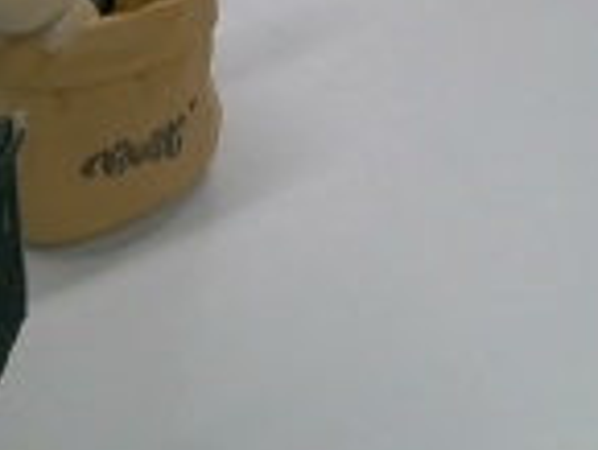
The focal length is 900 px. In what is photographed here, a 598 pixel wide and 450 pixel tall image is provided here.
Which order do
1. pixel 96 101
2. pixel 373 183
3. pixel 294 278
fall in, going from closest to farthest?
pixel 96 101 < pixel 294 278 < pixel 373 183

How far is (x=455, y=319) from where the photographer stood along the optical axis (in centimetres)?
26.5

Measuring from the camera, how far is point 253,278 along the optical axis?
26.9 centimetres

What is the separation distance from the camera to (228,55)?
0.347 meters

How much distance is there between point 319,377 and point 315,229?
0.181ft

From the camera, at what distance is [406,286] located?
0.271m

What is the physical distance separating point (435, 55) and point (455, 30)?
0.072 ft

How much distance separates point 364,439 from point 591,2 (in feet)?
0.807

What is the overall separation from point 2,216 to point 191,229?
0.189 metres

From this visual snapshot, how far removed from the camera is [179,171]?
0.898 ft

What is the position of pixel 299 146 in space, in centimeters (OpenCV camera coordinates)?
(0.0, -2.8, 31.2)

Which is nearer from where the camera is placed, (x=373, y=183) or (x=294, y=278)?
(x=294, y=278)

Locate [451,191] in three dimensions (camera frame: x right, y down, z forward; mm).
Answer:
(50, -12, 302)

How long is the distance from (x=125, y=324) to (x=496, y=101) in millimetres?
167

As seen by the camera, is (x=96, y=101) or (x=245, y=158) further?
(x=245, y=158)

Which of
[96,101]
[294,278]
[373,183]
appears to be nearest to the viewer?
[96,101]

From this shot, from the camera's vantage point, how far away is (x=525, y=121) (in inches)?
13.04

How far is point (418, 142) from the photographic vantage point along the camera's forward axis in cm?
31.8

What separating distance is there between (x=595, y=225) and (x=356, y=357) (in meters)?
0.098

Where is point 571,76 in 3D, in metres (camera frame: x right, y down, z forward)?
(0.106, -0.059, 0.352)

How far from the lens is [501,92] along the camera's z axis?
0.342 m

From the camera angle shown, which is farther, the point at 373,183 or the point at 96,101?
the point at 373,183

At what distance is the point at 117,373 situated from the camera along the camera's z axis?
0.243m
